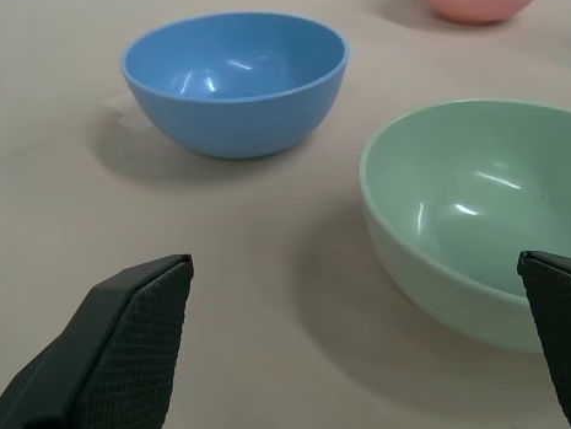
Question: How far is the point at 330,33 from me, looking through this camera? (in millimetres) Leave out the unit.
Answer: 302

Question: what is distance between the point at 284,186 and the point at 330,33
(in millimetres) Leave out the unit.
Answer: 108

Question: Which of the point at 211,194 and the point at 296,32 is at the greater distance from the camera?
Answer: point at 296,32

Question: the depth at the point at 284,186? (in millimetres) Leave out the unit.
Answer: 266

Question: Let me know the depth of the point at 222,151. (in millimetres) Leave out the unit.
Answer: 273

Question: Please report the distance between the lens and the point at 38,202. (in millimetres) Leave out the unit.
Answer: 270

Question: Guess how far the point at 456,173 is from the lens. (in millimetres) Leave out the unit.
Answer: 248

